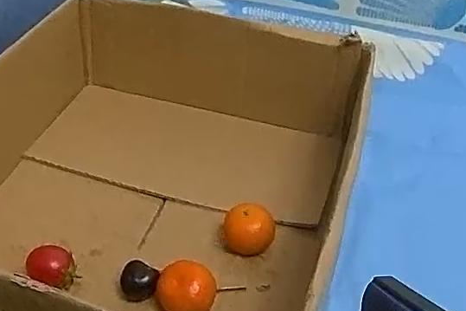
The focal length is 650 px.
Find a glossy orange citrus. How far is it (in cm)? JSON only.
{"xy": [185, 291], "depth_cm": 40.1}
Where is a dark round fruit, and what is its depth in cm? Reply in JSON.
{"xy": [137, 275], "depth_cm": 42.2}
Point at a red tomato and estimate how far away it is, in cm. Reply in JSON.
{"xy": [51, 264], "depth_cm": 42.8}
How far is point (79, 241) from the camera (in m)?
0.481
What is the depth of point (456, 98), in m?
0.665
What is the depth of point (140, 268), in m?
0.426
